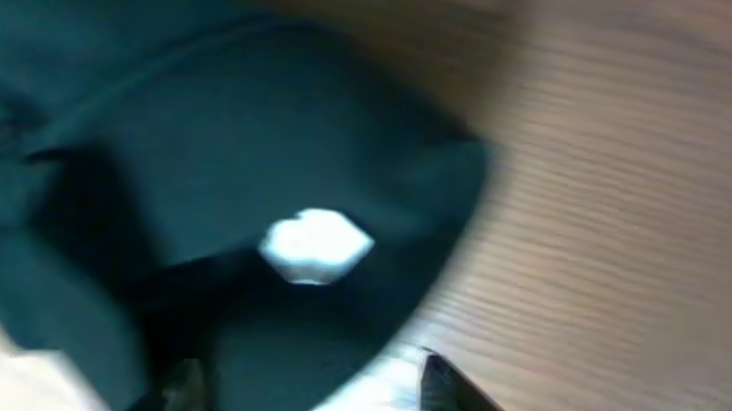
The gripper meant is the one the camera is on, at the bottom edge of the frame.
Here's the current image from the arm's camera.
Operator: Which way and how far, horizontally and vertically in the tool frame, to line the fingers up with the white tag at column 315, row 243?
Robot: right by 0.2 centimeters, down by 3.2 centimeters
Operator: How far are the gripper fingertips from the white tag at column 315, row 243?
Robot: around 12.6 centimeters
